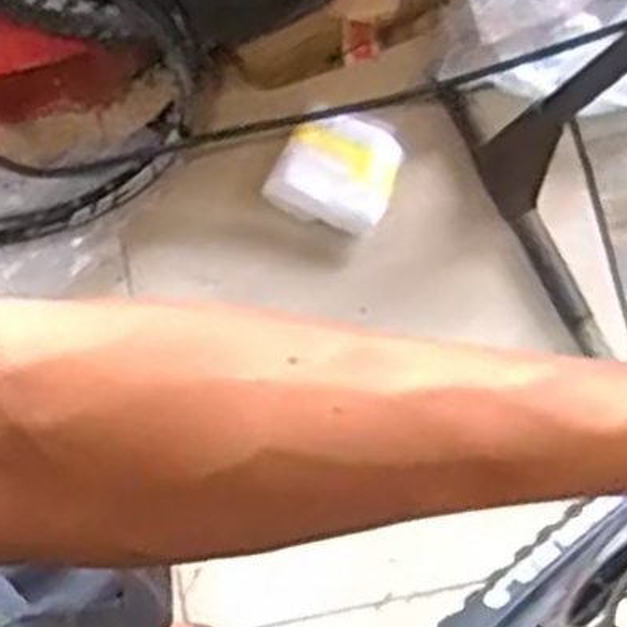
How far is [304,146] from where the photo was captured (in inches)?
53.62

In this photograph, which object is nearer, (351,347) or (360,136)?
(351,347)

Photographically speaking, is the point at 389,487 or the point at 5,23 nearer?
the point at 389,487

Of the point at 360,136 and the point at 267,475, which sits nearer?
the point at 267,475

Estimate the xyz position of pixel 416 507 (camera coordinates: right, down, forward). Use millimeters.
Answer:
(32, 59, 349)

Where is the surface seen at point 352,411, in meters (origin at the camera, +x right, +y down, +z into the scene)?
(0.011, 0.028, 0.328)

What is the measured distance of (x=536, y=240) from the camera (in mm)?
1425

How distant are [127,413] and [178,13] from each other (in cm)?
92.5

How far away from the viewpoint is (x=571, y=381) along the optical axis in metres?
0.34

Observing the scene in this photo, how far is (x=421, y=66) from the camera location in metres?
1.41

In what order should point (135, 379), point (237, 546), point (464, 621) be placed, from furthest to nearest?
point (464, 621)
point (237, 546)
point (135, 379)

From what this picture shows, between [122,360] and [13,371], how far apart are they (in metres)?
0.03

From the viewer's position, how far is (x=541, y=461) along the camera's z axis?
339 mm

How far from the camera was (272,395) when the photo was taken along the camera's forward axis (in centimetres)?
32.4

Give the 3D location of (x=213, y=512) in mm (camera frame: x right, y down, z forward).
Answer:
(-29, 58, 334)

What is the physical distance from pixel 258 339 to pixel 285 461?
0.04m

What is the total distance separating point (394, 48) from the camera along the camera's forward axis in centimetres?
142.2

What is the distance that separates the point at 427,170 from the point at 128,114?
384 millimetres

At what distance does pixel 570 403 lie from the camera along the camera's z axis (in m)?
0.34

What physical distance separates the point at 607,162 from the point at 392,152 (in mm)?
287

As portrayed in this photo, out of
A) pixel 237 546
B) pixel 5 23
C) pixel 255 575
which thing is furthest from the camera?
pixel 255 575

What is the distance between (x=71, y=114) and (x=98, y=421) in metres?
1.15

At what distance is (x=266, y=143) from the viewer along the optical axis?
1396mm
